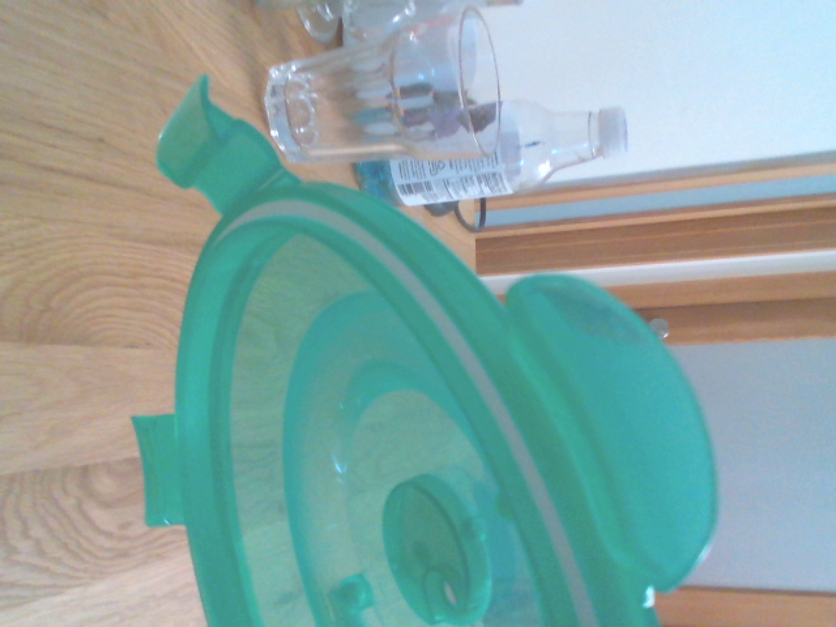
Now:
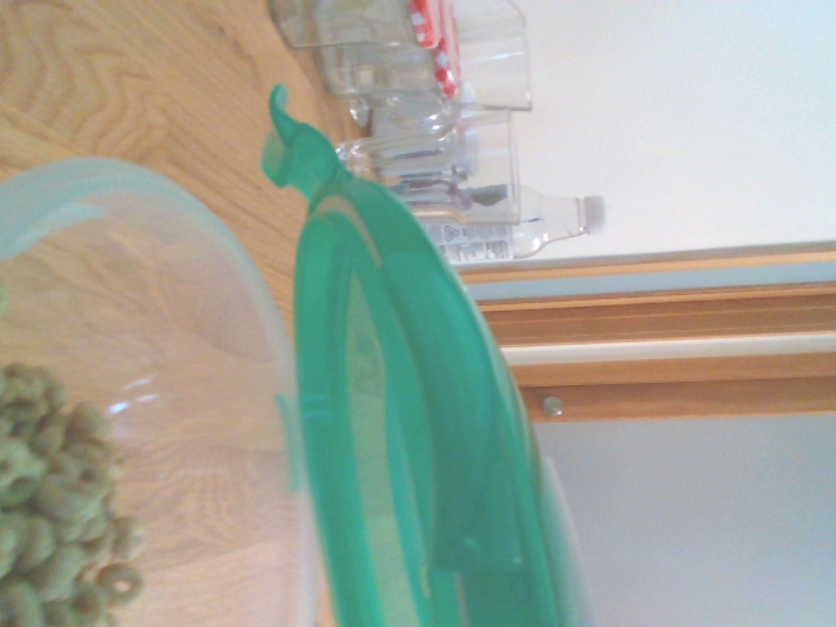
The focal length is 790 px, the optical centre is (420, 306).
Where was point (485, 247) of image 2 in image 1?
[476, 181]
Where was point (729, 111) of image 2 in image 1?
out of view
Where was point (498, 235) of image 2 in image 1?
[490, 166]
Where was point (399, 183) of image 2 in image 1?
[343, 112]
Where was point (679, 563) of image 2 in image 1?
[800, 494]
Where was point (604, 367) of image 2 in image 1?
[716, 285]
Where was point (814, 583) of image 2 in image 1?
out of view
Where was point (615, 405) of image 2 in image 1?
[730, 326]
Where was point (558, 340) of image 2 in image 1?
[660, 257]
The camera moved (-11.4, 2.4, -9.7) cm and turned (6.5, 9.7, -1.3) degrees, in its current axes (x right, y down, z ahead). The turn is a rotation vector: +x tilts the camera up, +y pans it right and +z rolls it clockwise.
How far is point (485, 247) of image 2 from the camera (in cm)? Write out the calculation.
In image 1: (476, 181)
Lens distortion: small
Corrected for the turn = (476, 181) rotated by (-6.5, -9.7, 1.3) degrees = (344, 271)
Disparity in x = 344 - 485 = -141 px
Pixels from centre = 344 - 420 = -76 px
Depth = (focal length * move right - pixels from centre * move ahead) / disparity = (790 * (-11.4) - (-76) * (-9.7)) / (-141) = (-9006 - 737.2) / (-141) = -9743.2 / (-141) = 69.1 cm
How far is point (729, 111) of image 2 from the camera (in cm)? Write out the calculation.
In image 1: out of view, so can't triangulate
Depth by eye ≈ 89.5 cm
